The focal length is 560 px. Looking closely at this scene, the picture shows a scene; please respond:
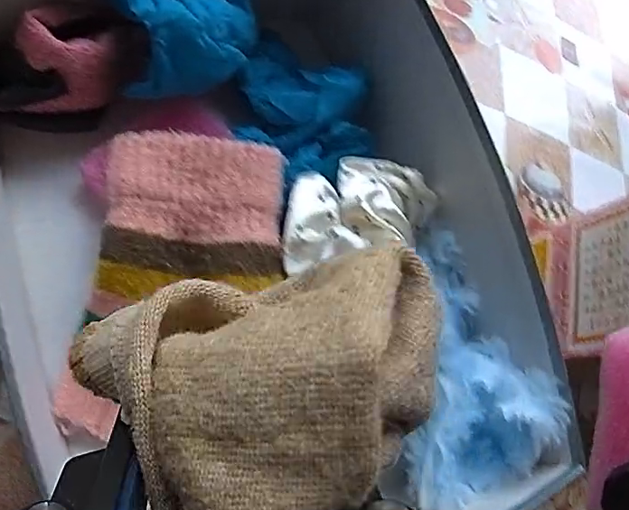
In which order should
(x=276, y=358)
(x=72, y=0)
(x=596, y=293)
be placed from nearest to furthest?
(x=276, y=358), (x=72, y=0), (x=596, y=293)

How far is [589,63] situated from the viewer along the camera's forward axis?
1.387ft

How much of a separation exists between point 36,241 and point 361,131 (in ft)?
0.563

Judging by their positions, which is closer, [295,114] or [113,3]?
[113,3]

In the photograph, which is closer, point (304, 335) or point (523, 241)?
point (304, 335)

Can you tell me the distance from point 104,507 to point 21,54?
0.213 metres

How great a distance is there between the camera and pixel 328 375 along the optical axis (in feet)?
0.240

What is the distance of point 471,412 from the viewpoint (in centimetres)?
22.6

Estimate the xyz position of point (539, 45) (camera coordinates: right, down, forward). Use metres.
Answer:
(0.187, -0.167, 0.402)

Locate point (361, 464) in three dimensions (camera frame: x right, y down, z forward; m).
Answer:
(0.007, 0.029, 0.075)

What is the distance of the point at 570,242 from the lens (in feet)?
0.921

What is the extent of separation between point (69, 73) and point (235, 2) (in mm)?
87

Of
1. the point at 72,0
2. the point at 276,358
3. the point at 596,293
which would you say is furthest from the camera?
the point at 596,293

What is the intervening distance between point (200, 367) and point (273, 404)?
0.014 meters

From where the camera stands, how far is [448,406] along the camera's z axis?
0.749ft

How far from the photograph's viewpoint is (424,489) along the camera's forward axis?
217 mm

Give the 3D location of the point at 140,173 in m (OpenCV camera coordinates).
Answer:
(-0.072, -0.035, 0.224)

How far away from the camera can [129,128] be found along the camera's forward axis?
25.9 centimetres

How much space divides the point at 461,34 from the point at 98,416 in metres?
0.343

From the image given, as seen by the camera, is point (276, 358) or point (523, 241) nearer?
point (276, 358)

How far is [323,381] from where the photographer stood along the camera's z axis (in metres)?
0.073

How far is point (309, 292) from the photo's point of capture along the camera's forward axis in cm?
8.6
